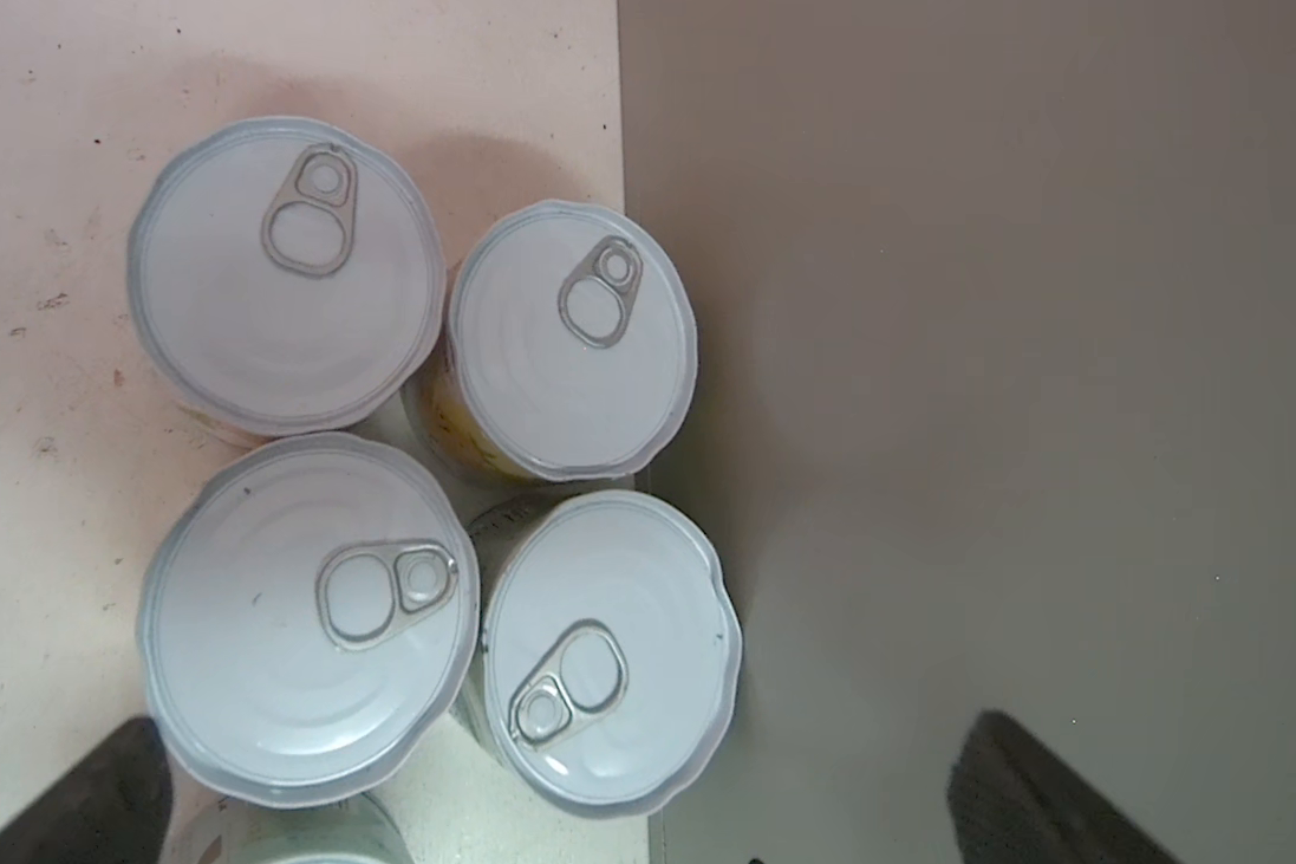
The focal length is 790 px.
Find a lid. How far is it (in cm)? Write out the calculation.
Location: (285, 266)
Edges: (146, 202), (427, 354)
Size in pixels = sqrt((427 - 146)^2 + (354 - 202)^2) = 319 px
Real size: about 7.4 cm
Depth = focal length * real size / size in pixels = 790 * 7.4 / 319 = 18.3 cm
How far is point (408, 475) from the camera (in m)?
0.193
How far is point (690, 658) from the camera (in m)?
0.212
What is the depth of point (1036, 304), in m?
0.149
